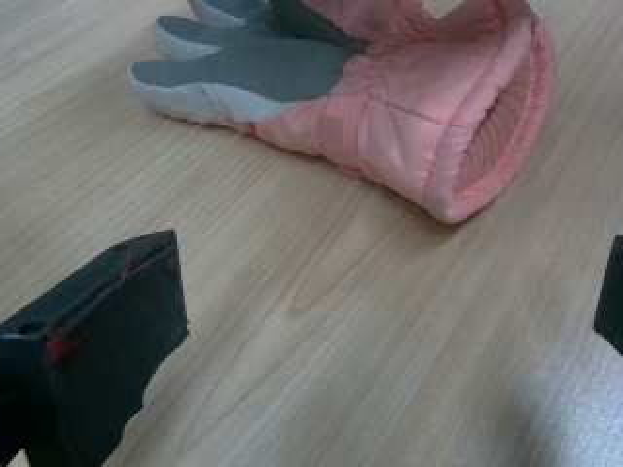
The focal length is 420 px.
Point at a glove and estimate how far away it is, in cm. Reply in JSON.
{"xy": [368, 82], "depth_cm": 15.8}
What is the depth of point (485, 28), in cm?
14.9
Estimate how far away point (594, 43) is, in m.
0.212
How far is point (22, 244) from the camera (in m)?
0.177
